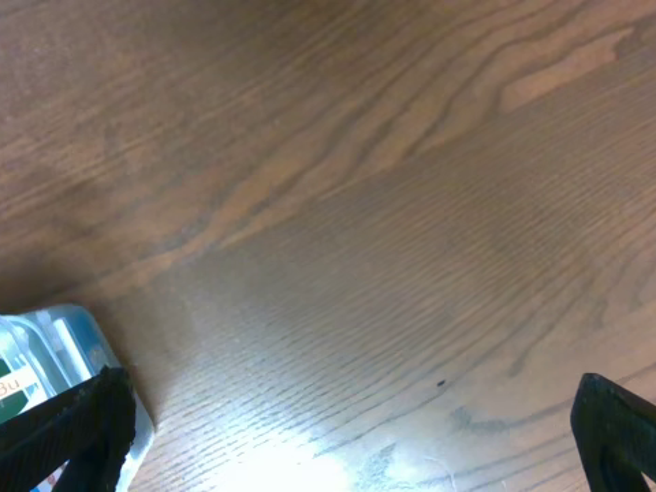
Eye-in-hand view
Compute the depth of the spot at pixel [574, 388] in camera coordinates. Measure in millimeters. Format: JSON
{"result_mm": 326}
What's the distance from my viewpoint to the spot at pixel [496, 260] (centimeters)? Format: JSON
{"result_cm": 31.8}
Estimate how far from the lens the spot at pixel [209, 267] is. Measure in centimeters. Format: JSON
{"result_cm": 30.6}
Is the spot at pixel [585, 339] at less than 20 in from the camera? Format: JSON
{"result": true}
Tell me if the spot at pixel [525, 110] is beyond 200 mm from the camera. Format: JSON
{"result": true}
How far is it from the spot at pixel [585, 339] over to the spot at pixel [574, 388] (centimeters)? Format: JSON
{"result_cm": 3.9}
